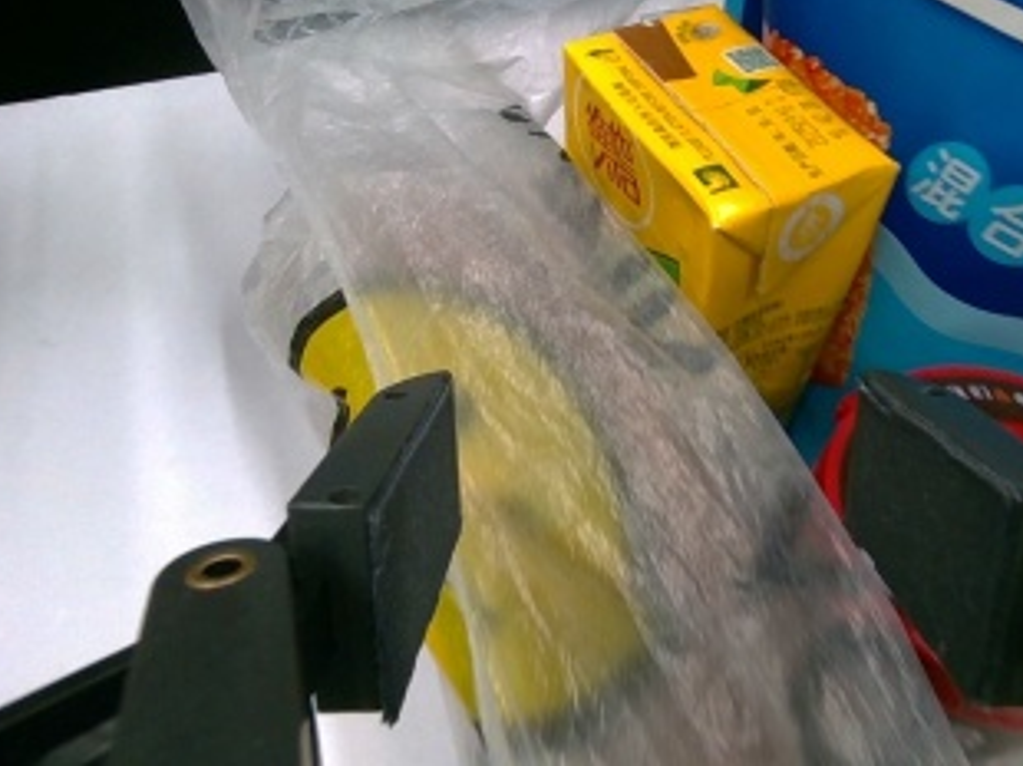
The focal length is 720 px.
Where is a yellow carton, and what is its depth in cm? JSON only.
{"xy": [737, 176], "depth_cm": 12.3}
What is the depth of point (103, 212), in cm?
27.2
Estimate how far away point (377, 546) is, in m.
0.065
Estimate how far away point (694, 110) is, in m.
0.134
